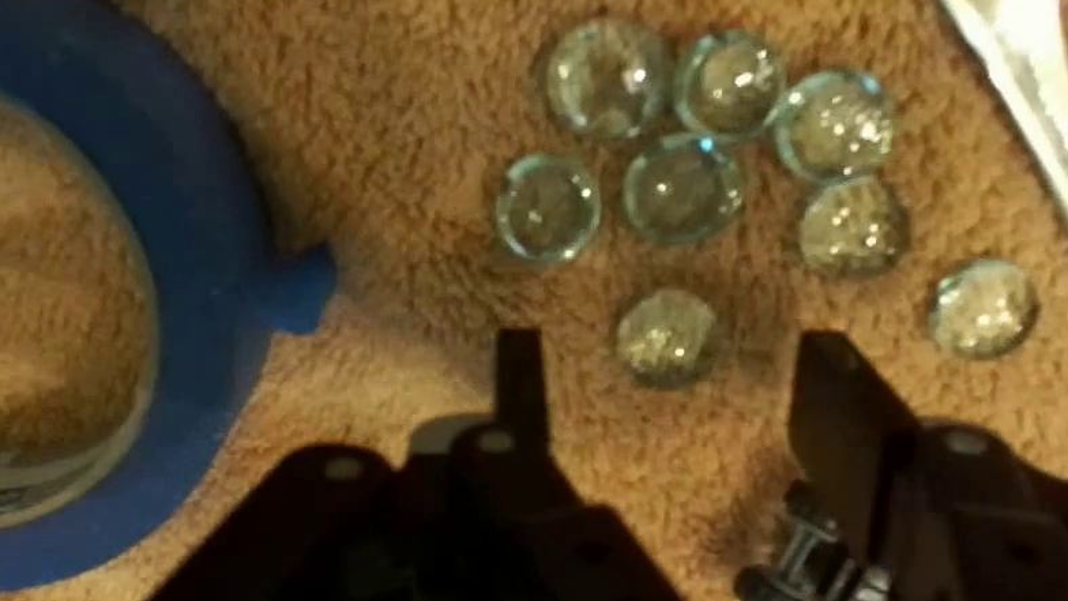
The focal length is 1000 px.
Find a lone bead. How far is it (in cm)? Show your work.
Location: (985, 308)
Opposite edges: (929, 309), (1035, 309)
Size in pixels = 1035 - 929 = 106 px
Actual size: about 1.8 cm
Depth = focal length * actual size / size in pixels = 1000 * 1.8 / 106 = 17.0 cm
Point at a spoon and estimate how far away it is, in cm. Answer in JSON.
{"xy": [1023, 26], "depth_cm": 15.9}
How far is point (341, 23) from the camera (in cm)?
16.4
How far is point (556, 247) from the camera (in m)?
0.173
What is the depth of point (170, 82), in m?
0.156
